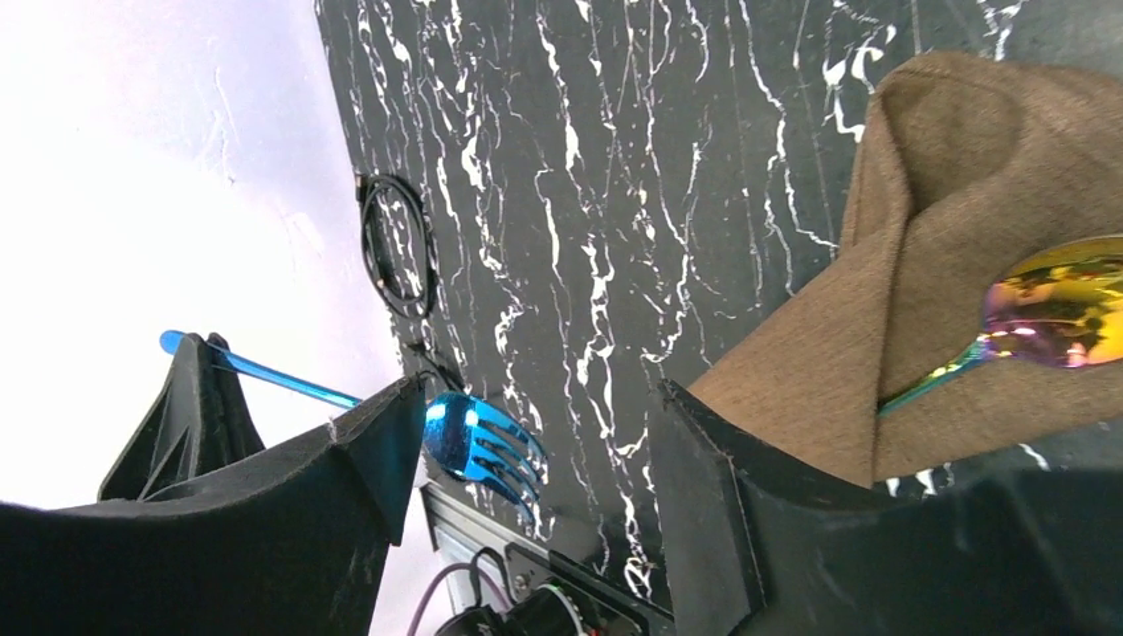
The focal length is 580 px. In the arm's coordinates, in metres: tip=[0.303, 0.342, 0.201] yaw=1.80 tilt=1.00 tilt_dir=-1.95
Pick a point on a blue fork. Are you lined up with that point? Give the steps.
Blue fork: pixel (469, 449)
Where the gripper would land if it went straight down: (821, 285)
Error right in the picture ≈ -0.019 m
Error up in the picture ≈ -0.023 m
Picture right, in the arm's axes = (cos(yaw), sin(yaw)) = (cos(1.80), sin(1.80)) = (-0.227, 0.974)
Picture up, in the arm's axes = (-sin(yaw), cos(yaw)) = (-0.974, -0.227)
Move = error right × picture right + error up × picture up = -0.019 × (-0.227, 0.974) + (-0.023) × (-0.974, -0.227) = (0.027, -0.013) m
Target = tip + move = (0.303, 0.342) + (0.027, -0.013) = (0.330, 0.329) m
Length of the move = √(0.027² + (-0.013)²) = 0.030 m
Lined up (within 0.02 m)? 0.030 ≥ 0.02, so no
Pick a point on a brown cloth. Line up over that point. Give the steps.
Brown cloth: pixel (988, 182)
Where the gripper would land if it went straight down: (821, 285)
Error right in the picture ≈ 0.050 m
Error up in the picture ≈ 0.047 m
Picture right, in the arm's axes = (cos(yaw), sin(yaw)) = (cos(1.80), sin(1.80)) = (-0.227, 0.974)
Picture up, in the arm's axes = (-sin(yaw), cos(yaw)) = (-0.974, -0.227)
Move = error right × picture right + error up × picture up = 0.050 × (-0.227, 0.974) + 0.047 × (-0.974, -0.227) = (-0.057, 0.038) m
Target = tip + move = (0.303, 0.342) + (-0.057, 0.038) = (0.246, 0.380) m
Length of the move = √((-0.057)² + 0.038²) = 0.069 m
Lined up already (within 0.02 m)? 0.069 ≥ 0.02, so no
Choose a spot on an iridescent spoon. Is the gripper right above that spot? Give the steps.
Iridescent spoon: pixel (1054, 301)
Where the gripper would land if it went straight down: (821, 285)
Error right in the picture ≈ 0.072 m
Error up in the picture ≈ 0.011 m (measured parallel to the ground, though from here the point appears below the landing spot)
Picture right, in the arm's axes = (cos(yaw), sin(yaw)) = (cos(1.80), sin(1.80)) = (-0.227, 0.974)
Picture up, in the arm's axes = (-sin(yaw), cos(yaw)) = (-0.974, -0.227)
Move = error right × picture right + error up × picture up = 0.072 × (-0.227, 0.974) + 0.011 × (-0.974, -0.227) = (-0.027, 0.068) m
Target = tip + move = (0.303, 0.342) + (-0.027, 0.068) = (0.276, 0.410) m
Length of the move = √((-0.027)² + 0.068²) = 0.073 m
Lined up (within 0.02 m)? 0.073 ≥ 0.02, so no
